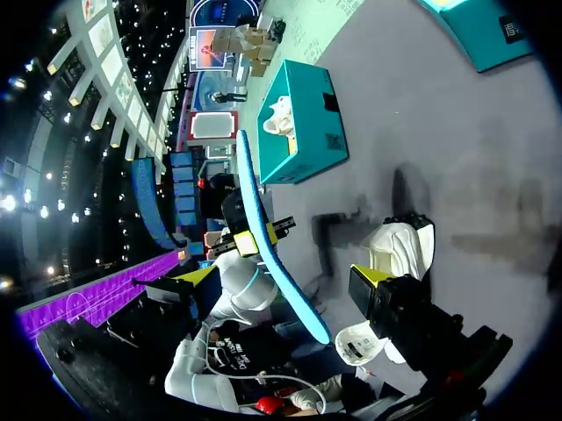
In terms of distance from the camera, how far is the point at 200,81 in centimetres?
587.1

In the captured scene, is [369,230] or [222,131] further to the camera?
[222,131]

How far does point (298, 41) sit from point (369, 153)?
3007 mm

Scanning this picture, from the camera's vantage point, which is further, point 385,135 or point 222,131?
point 222,131

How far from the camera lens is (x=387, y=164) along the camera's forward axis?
1.053ft

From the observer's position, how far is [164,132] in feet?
20.941

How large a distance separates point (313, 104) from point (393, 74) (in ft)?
0.702

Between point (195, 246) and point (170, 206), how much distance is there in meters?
1.940

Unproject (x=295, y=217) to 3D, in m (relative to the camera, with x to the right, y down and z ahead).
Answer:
(0.044, 0.065, 0.778)

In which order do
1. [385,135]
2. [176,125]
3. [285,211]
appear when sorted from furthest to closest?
[176,125]
[285,211]
[385,135]

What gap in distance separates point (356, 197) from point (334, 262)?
0.710ft

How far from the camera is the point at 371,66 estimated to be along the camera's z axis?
30.0 centimetres

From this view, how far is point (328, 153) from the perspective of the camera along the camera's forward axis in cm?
41.1

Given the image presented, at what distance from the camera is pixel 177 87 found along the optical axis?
237.80 inches

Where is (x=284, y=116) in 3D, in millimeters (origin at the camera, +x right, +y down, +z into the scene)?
(-3, -278, 561)

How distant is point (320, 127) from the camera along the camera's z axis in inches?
16.10

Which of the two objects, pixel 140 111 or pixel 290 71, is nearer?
pixel 290 71

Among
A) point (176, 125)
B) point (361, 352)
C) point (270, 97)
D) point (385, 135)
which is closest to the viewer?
point (361, 352)

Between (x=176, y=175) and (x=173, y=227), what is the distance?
2071 mm

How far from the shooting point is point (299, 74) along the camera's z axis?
0.413m

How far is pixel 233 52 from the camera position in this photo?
3.012 metres

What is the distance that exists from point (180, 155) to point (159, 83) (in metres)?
3.449

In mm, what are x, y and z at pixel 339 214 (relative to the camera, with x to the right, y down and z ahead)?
(148, 35, 491)
